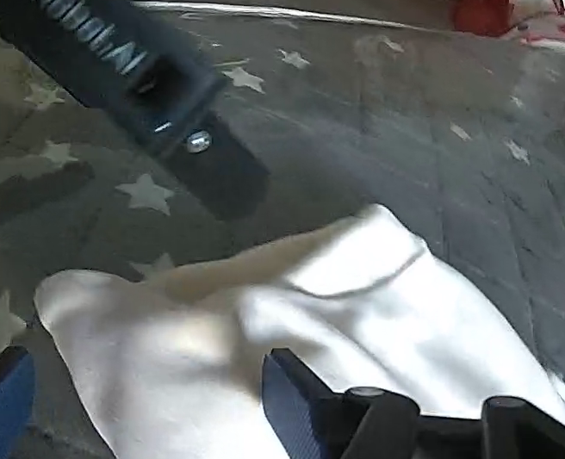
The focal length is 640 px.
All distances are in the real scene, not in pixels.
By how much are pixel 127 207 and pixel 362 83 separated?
236 mm

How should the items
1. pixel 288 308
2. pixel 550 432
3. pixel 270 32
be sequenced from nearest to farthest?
pixel 550 432 < pixel 288 308 < pixel 270 32

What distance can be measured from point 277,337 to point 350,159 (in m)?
0.169

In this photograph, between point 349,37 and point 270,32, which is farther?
point 349,37

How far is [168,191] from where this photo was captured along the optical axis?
0.262m

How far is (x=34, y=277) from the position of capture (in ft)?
0.660

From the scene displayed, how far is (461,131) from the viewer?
1.441 ft

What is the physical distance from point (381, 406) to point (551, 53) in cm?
81.2

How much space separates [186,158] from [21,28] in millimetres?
60

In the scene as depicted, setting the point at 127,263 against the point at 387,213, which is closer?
the point at 127,263

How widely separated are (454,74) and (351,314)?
37.3 centimetres

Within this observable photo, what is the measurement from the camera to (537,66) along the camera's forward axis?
2.280 feet

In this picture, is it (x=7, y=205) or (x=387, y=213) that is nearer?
(x=7, y=205)

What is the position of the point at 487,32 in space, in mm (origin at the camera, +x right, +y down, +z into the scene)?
(1085, -981, 3069)

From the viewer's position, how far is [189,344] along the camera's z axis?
0.579 feet

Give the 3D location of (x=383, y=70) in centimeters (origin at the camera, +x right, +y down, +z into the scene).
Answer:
(7.8, -11.7, 46.5)

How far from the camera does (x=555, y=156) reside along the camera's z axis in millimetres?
492

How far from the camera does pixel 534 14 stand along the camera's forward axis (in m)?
3.028

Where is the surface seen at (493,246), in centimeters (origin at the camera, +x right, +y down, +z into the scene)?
(11.7, 1.0, 33.9)

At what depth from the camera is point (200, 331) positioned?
180 mm

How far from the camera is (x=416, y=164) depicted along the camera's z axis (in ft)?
1.217

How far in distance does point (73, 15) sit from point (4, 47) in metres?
0.211

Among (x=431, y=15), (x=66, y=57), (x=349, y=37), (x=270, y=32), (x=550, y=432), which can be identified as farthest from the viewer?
(x=431, y=15)
